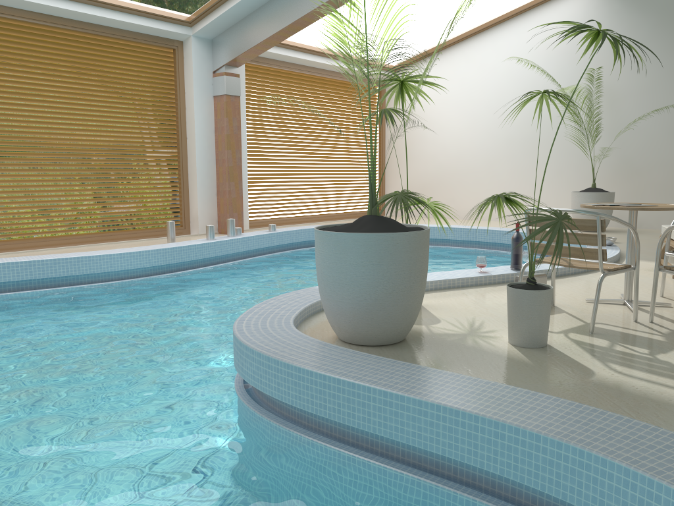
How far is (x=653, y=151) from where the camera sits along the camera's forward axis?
975 cm

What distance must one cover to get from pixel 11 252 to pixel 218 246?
98.4 inches

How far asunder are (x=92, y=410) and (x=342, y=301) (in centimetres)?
142

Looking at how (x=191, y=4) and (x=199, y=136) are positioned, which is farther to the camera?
(x=191, y=4)

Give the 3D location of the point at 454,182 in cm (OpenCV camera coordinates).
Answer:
(246, -147, 1222)

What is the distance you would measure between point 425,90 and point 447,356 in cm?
1029

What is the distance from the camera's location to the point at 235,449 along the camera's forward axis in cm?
259

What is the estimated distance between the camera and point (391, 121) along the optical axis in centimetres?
387

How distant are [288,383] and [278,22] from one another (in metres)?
6.71

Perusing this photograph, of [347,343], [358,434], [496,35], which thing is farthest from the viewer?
[496,35]

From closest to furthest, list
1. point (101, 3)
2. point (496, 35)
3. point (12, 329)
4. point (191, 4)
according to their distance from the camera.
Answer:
1. point (12, 329)
2. point (101, 3)
3. point (496, 35)
4. point (191, 4)

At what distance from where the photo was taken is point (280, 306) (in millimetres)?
3875

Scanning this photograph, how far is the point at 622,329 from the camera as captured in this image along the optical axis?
3.57 metres

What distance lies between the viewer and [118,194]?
869cm

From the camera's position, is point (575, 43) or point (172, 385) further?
point (575, 43)

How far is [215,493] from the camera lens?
223 centimetres

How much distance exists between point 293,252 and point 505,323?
5.70 meters

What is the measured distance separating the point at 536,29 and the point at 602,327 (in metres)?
8.74

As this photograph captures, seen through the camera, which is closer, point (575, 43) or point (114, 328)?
point (114, 328)

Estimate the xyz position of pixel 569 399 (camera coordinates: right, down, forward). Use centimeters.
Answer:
(98, 62, 246)

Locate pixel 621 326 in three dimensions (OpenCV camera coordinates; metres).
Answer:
(1.77, 0.46, 3.63)

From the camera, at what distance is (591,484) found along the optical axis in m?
1.85

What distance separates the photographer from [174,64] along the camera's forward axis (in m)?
9.04
